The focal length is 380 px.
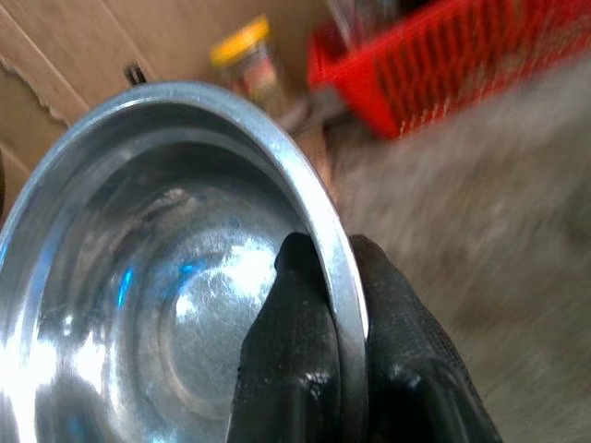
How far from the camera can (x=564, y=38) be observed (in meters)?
0.247

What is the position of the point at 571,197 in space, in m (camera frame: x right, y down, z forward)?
(0.129, -0.009, 0.175)

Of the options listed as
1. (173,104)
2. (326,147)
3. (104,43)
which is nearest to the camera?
(173,104)

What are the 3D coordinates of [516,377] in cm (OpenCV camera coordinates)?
(7.6, 5.5, 12.8)

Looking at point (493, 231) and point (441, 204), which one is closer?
point (493, 231)

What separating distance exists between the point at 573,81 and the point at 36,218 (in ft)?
0.995

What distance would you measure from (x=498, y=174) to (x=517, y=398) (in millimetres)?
129

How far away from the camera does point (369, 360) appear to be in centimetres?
6.0

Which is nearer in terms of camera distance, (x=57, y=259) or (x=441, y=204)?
(x=57, y=259)

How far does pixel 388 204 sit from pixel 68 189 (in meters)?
0.181

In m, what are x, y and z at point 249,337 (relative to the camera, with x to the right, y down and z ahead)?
(-0.007, 0.020, 0.062)

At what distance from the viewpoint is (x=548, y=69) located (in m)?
0.260

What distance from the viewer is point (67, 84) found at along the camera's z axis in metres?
0.505

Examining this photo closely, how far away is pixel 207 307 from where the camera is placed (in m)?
0.133

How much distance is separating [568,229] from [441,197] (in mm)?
70

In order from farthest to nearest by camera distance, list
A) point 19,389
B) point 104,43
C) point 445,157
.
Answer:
point 104,43 → point 445,157 → point 19,389

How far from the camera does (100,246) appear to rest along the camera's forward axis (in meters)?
0.142

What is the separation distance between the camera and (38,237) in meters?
0.132

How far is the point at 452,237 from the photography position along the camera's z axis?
19.3 centimetres

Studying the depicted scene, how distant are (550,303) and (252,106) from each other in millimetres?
134

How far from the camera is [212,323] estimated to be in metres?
0.130

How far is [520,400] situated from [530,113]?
0.189m
